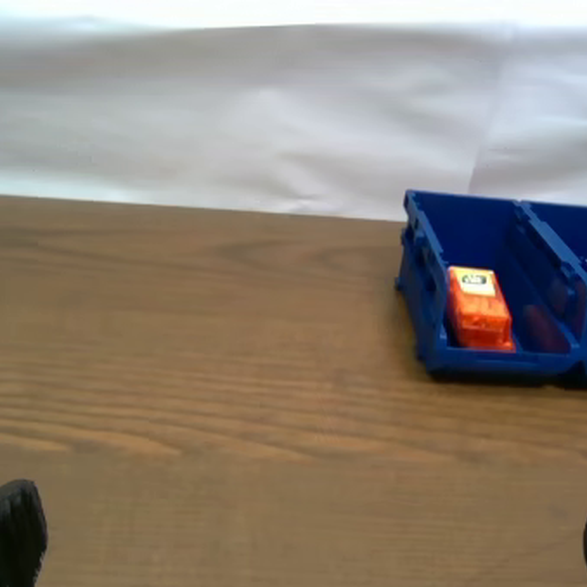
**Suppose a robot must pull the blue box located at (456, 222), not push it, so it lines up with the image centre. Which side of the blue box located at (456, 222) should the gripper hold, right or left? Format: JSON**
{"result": "left"}

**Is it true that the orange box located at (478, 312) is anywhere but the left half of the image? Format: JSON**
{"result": "yes"}

